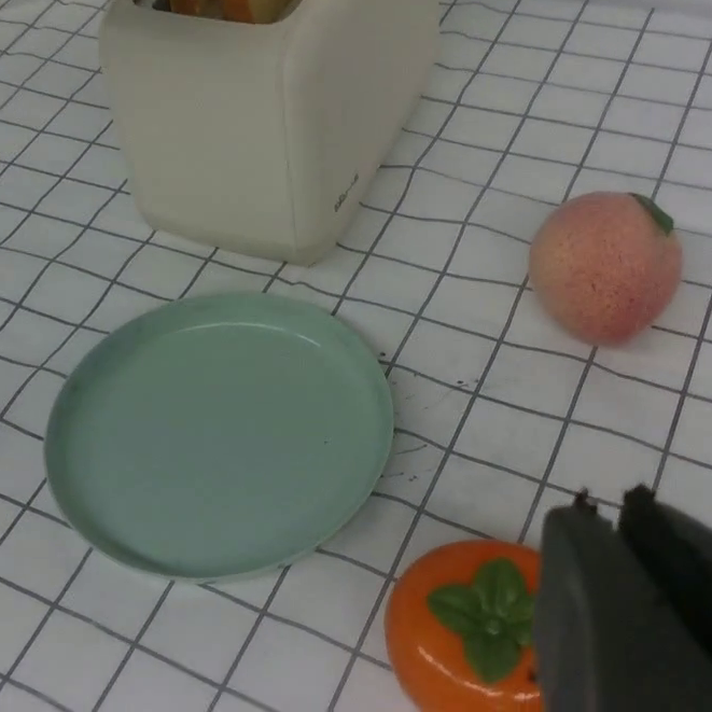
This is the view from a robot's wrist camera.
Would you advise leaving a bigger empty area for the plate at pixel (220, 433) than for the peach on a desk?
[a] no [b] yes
[b]
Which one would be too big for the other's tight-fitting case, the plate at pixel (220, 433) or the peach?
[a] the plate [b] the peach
[a]
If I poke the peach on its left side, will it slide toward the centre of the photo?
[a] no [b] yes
[a]
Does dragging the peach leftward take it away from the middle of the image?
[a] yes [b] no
[b]
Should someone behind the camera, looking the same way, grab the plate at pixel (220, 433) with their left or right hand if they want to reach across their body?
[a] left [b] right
[b]
